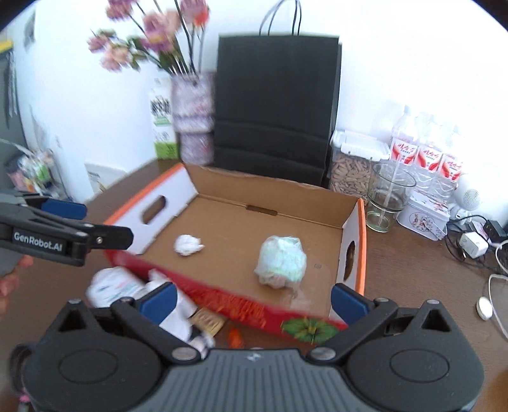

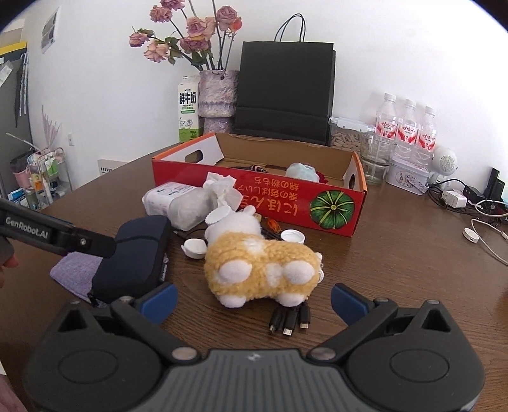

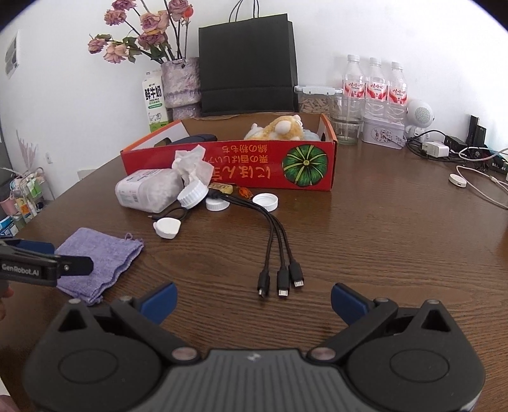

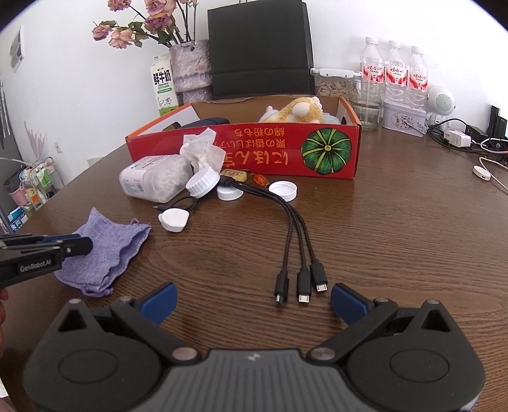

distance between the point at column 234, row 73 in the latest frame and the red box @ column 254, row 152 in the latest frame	38.3 centimeters.
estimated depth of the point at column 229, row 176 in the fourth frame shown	26.9 centimeters.
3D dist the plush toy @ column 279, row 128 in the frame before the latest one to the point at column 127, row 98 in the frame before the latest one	79.3 centimeters.
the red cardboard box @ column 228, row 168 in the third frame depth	31.4 centimeters.
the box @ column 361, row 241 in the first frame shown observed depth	27.2 centimeters.
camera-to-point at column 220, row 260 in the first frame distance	33.9 centimeters.
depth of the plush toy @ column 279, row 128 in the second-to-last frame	31.8 centimeters.
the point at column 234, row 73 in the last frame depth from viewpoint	50.6 centimeters.
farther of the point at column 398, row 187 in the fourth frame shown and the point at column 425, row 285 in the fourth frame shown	The point at column 398, row 187 in the fourth frame shown.
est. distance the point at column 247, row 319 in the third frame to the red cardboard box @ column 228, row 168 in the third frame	21.2 centimeters.
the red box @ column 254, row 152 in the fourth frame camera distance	27.9 centimeters.
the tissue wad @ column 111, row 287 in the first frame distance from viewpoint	23.7 centimeters.
